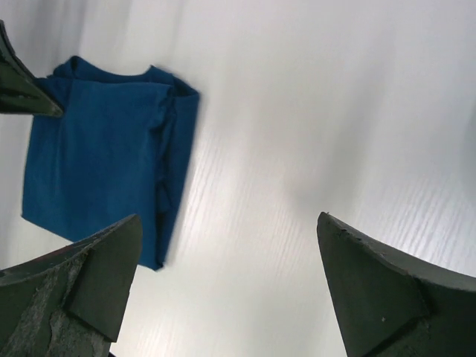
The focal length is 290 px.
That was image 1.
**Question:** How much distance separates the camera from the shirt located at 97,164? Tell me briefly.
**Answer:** 372 mm or so.

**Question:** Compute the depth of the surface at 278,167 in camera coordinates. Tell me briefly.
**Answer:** It's roughly 296 mm from the lens.

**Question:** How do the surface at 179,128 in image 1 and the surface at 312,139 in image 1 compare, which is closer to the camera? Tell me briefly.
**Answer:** The surface at 312,139 in image 1 is the nearer one.

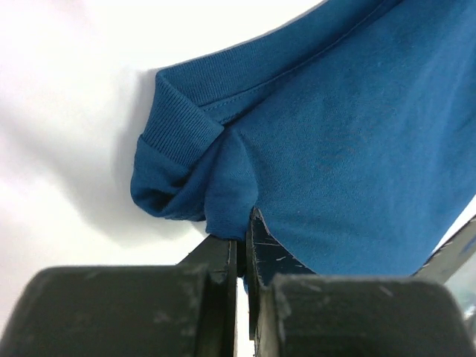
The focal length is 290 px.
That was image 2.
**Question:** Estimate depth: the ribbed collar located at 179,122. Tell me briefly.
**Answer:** It's 107 mm away.

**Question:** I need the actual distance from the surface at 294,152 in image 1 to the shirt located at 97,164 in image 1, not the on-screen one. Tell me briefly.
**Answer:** I'd say 250 mm.

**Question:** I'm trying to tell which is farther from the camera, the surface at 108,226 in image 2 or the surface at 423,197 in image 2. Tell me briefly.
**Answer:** The surface at 423,197 in image 2 lies farther out.

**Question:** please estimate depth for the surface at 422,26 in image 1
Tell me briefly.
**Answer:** Close to 245 mm.

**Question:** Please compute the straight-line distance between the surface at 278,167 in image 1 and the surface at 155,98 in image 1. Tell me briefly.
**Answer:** I'd say 170 mm.

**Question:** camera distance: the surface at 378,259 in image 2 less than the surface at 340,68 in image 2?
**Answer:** no

